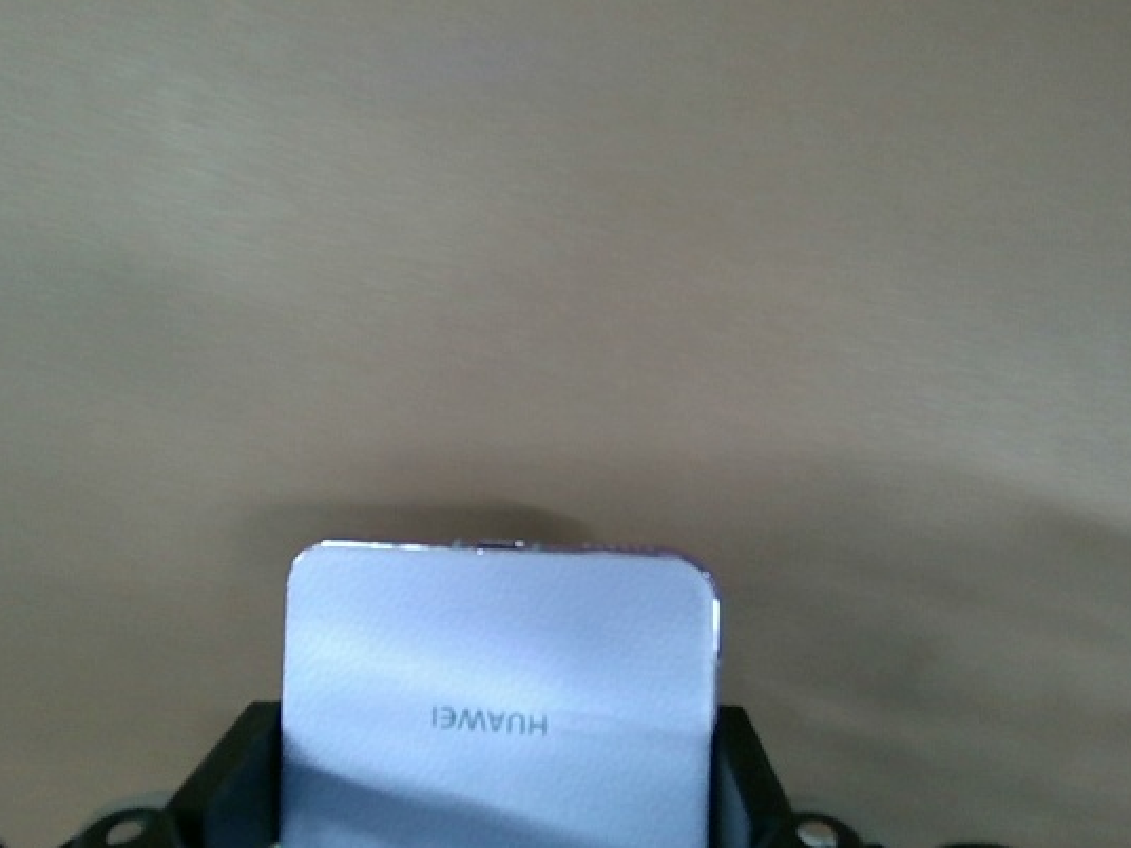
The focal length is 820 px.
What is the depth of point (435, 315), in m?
0.168
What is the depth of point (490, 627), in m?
0.139
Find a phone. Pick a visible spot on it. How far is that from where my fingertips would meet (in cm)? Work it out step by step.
Where the fingertips would meet: pixel (504, 737), depth: about 16.4 cm
Phone: pixel (499, 709), depth: about 13.7 cm
Forward = object depth - fingertip depth = 13.7 - 16.4 = -2.7 cm
Right of the fingertips: about 0.1 cm
Down from the fingertips: about -1.4 cm
Straight-line distance = sqrt(forward^2 + right^2 + down^2) = sqrt((-2.7)^2 + 0.1^2 + (-1.4)^2) = 3.0 cm
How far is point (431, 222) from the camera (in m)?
0.166
